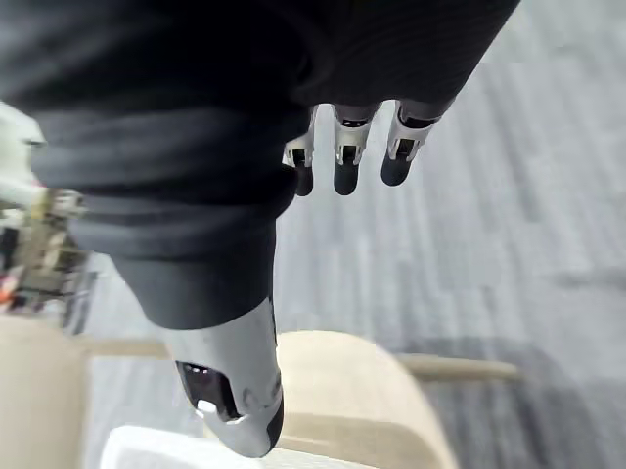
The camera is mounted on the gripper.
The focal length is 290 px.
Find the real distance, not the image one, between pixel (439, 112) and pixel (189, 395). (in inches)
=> About 5 inches.
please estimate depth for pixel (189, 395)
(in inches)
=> About 3 inches.
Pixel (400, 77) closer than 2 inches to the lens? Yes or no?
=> No.
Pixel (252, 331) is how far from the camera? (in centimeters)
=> About 8 centimeters.
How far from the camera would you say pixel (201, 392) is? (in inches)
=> About 3 inches.
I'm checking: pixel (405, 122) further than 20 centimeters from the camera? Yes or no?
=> No.
